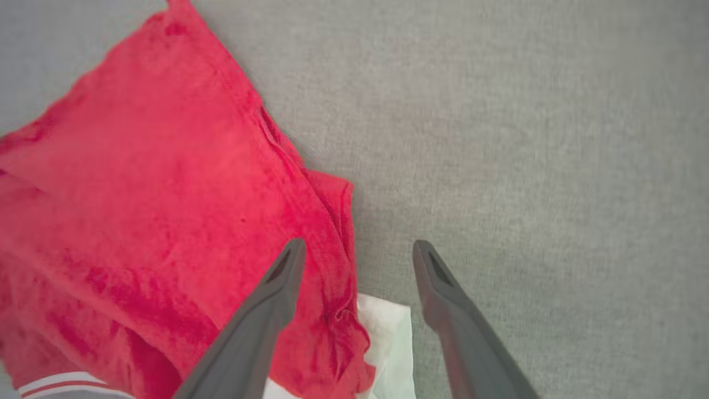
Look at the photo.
Question: If I'm looking through this camera, how far away is pixel (247, 158)? Tell me briefly.
Answer: Maybe 18cm.

Question: What's the z-distance of pixel (475, 183) from the camera? Tell me briefly.
Answer: Looks like 16cm.

Question: Is pixel (558, 358) farther from the camera than pixel (142, 199), or is it the other way around? Answer in a sentence.
Answer: I think pixel (142, 199).

Question: i need the depth for pixel (151, 117)
Answer in a sentence.
Answer: It's 20cm away.

Question: Depth of pixel (342, 175) from the viewer? Tell me briefly.
Answer: Depth: 17cm.

Question: Please tell me the depth of pixel (48, 254) as seen from the camera. Tell me briefly.
Answer: About 19cm.

